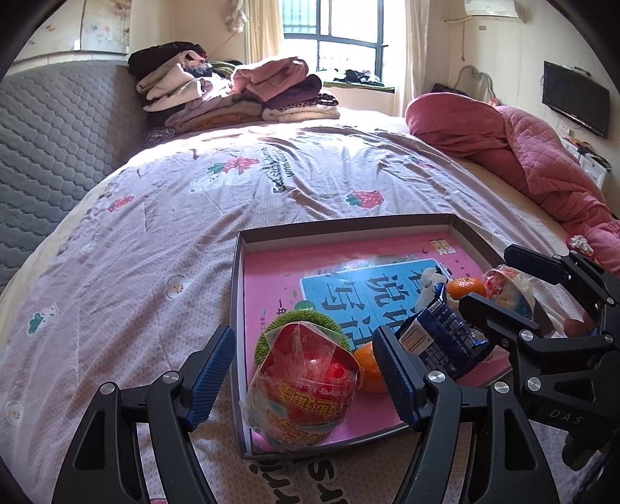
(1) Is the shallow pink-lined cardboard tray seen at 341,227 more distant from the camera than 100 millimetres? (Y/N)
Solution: Y
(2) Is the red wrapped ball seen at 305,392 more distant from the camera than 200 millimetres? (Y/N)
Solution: N
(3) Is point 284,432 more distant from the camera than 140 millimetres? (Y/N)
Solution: N
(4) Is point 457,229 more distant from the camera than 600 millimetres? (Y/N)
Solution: N
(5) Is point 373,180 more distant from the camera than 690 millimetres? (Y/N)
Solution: N
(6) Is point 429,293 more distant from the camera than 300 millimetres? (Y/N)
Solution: N
